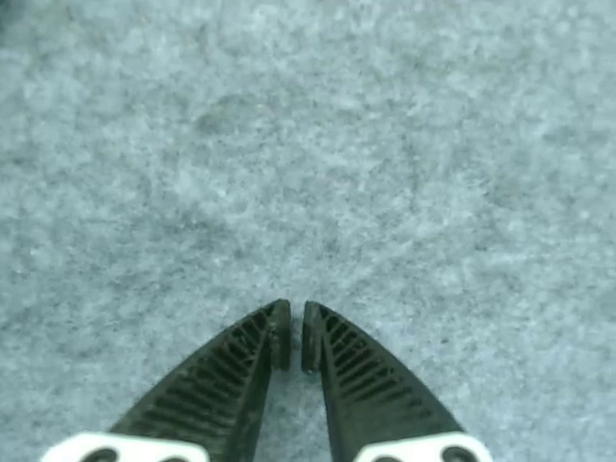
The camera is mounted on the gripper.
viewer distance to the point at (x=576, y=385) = 12.5 cm
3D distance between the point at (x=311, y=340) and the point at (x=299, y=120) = 5.8 cm
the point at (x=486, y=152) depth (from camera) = 12.2 cm
